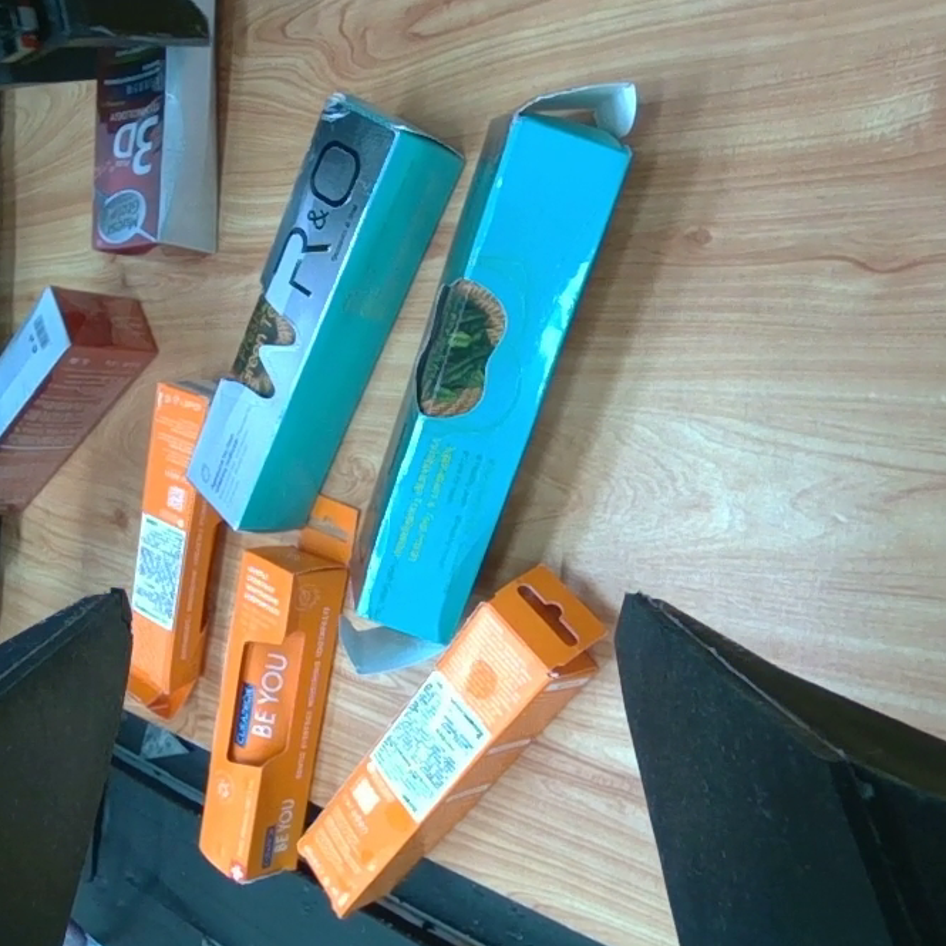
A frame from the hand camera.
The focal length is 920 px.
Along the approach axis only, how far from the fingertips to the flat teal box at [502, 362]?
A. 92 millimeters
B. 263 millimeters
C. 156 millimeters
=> C
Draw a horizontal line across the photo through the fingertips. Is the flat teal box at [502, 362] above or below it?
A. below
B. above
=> B
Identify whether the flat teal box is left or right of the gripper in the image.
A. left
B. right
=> B
